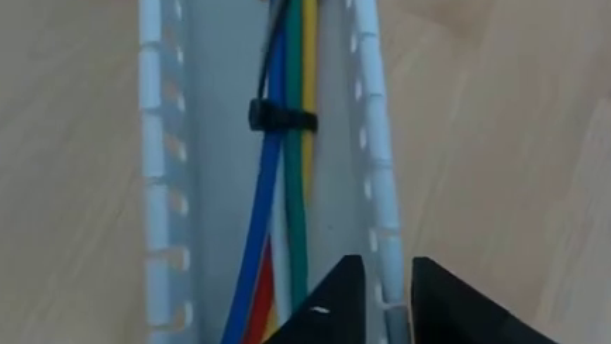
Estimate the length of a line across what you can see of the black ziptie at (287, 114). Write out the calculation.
True span ≈ 2.1 cm
Opposite edges: (248, 114), (316, 114)
Span in the image = 316 − 248 = 68 px
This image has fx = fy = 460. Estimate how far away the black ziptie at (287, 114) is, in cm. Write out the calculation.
Depth = focal length × true span / span in the image = 460 × 2.1 / 68 = 14.2 cm
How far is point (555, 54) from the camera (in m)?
0.16
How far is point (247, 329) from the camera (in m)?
0.13
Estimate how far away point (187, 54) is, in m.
0.15
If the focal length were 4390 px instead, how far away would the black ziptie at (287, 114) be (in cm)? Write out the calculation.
Depth = focal length × true span / span in the image = 4390 × 2.1 / 68 = 135.6 cm
